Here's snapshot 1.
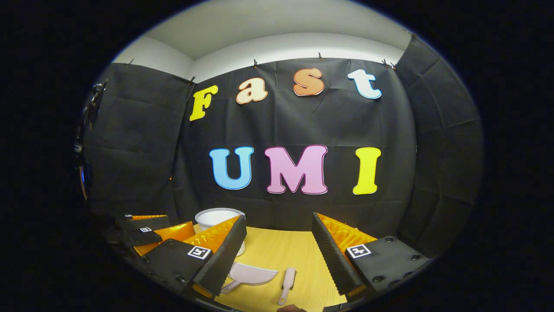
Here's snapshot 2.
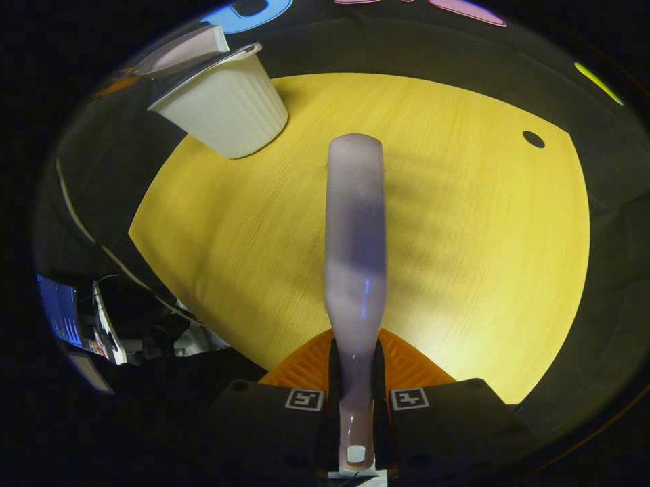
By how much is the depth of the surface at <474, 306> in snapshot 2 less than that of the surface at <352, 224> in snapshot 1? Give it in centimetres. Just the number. 38.4
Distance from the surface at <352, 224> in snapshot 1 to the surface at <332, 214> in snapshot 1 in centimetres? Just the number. 14.1
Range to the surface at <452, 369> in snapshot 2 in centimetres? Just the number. 16.0
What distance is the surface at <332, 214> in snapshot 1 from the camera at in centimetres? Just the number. 56.8
